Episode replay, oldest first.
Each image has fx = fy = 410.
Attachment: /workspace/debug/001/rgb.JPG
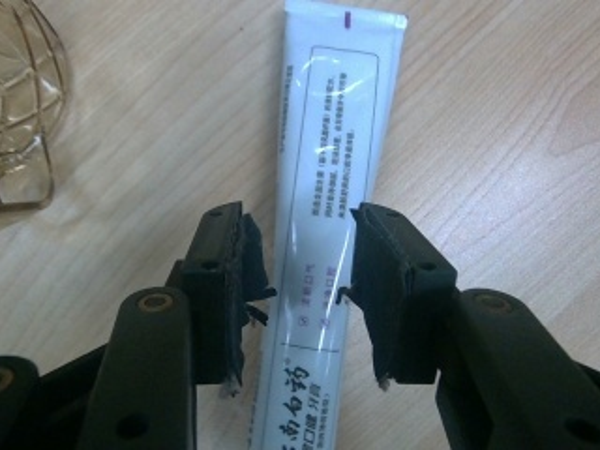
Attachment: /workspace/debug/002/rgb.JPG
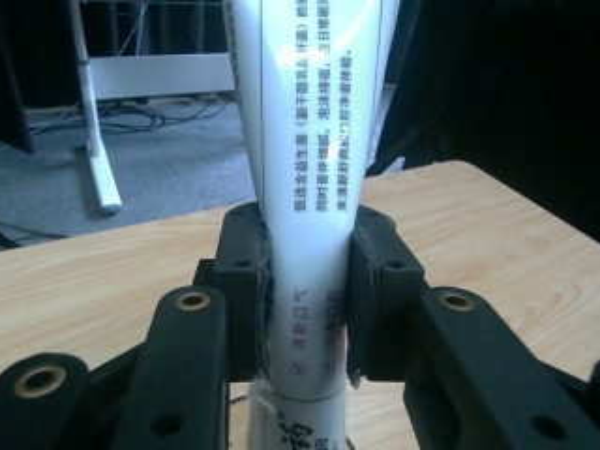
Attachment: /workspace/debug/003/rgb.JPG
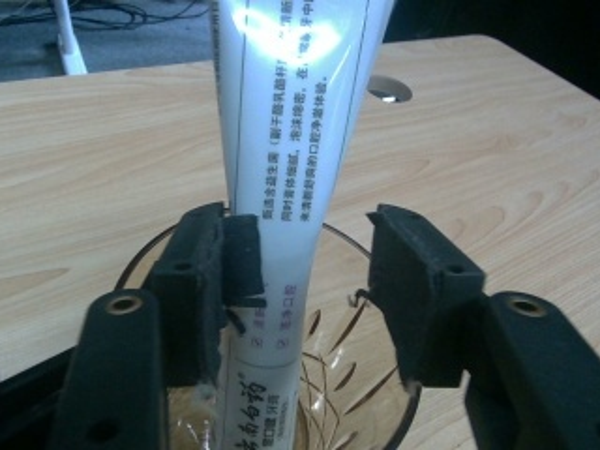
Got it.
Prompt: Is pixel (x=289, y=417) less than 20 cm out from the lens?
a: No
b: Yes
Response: b: Yes

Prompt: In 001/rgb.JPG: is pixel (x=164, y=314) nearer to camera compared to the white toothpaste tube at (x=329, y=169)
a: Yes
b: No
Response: a: Yes

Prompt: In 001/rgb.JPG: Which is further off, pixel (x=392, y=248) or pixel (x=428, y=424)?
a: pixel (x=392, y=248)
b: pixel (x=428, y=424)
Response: b: pixel (x=428, y=424)

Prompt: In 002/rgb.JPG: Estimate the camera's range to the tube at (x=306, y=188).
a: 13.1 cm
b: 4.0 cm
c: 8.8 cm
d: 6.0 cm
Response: c: 8.8 cm

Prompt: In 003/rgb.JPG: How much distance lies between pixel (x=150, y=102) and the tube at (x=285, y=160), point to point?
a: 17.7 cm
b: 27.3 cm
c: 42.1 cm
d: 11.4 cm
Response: b: 27.3 cm

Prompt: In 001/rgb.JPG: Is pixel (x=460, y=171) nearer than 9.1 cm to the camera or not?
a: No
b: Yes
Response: a: No

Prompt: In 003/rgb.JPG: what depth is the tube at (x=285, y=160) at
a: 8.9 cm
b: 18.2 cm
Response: a: 8.9 cm

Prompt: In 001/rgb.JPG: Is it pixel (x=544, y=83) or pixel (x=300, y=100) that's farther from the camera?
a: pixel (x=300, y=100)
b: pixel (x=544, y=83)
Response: b: pixel (x=544, y=83)

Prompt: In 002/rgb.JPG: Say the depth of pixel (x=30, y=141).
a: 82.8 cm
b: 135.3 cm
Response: b: 135.3 cm

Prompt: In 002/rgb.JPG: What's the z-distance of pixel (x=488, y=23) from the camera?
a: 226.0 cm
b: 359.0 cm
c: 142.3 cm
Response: c: 142.3 cm

